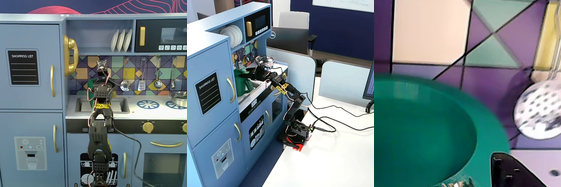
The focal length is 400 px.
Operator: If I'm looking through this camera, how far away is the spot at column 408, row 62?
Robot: ~32.7cm
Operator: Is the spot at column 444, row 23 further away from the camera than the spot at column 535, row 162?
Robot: no
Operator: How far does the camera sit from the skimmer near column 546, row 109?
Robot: ~35.2cm
